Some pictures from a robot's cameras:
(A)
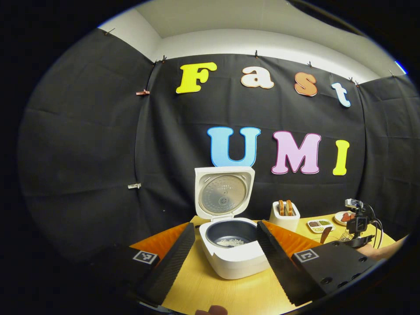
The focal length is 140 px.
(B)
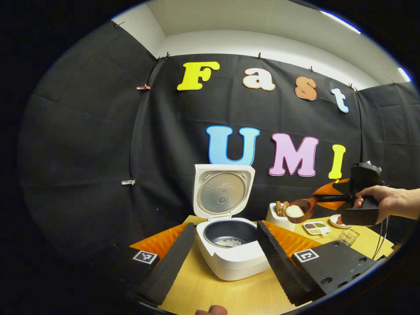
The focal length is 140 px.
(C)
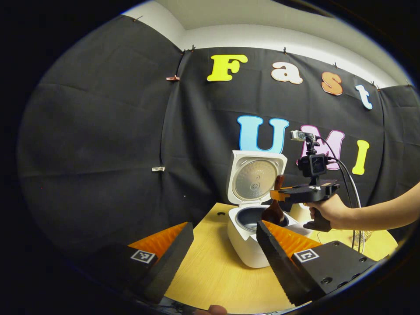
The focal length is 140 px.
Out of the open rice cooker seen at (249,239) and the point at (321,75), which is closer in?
open rice cooker seen at (249,239)
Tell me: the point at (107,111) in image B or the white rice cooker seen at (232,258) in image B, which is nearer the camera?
white rice cooker seen at (232,258) in image B
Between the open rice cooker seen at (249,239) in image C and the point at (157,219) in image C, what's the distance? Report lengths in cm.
81.4
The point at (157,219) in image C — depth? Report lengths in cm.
89.2
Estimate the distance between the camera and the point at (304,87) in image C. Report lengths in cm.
68.9
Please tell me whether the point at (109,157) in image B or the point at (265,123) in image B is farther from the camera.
point at (265,123) in image B
